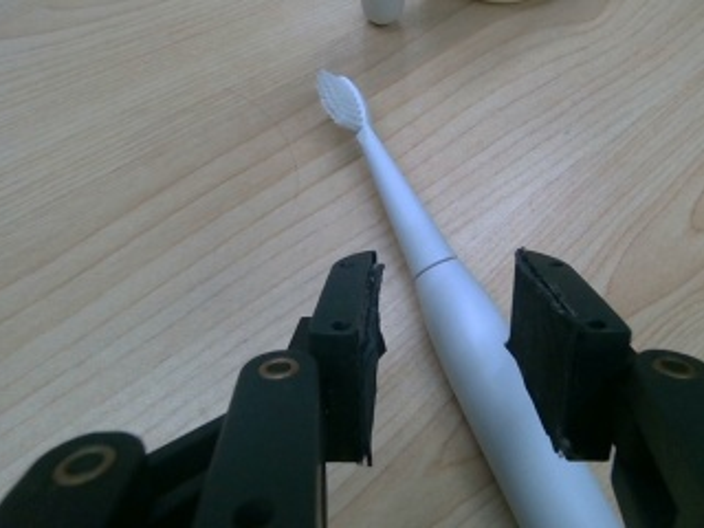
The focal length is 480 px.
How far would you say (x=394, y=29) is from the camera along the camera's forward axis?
0.20 metres

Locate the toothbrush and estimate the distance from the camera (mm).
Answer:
(447,291), 148 mm

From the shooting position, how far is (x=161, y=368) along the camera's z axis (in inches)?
6.21

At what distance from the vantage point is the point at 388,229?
0.560 ft

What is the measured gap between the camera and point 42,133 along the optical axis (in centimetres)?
18.8

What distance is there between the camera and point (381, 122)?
7.32 inches

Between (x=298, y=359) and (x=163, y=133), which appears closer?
(x=298, y=359)

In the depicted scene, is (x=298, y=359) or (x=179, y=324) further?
(x=179, y=324)

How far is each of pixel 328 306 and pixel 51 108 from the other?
0.17 m

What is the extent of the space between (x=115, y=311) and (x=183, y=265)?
0.03 meters

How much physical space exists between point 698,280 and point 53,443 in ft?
0.72

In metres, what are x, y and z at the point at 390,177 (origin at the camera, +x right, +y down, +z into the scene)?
(0.014, -0.031, 0.169)

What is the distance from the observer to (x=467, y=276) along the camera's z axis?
0.503ft

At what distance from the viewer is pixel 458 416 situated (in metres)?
0.15

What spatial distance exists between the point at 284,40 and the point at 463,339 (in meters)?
0.14

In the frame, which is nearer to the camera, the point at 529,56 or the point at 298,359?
the point at 298,359

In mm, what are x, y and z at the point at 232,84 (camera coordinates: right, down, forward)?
(-47, -71, 193)

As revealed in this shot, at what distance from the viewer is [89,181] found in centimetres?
18.0
